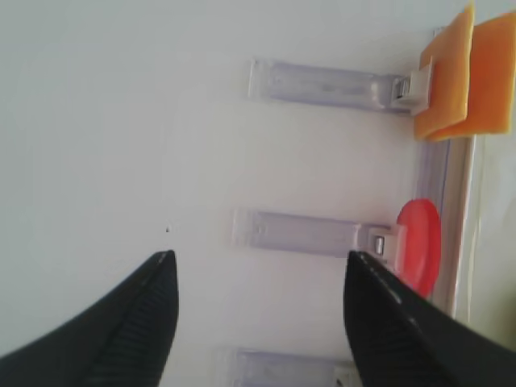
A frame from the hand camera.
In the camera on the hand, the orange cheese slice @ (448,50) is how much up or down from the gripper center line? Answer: 4.9 centimetres up
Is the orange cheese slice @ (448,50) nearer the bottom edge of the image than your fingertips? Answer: no
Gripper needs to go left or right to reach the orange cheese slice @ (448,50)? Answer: right
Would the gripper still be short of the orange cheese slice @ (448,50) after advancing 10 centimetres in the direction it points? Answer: yes
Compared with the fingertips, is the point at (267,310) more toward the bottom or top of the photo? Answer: bottom
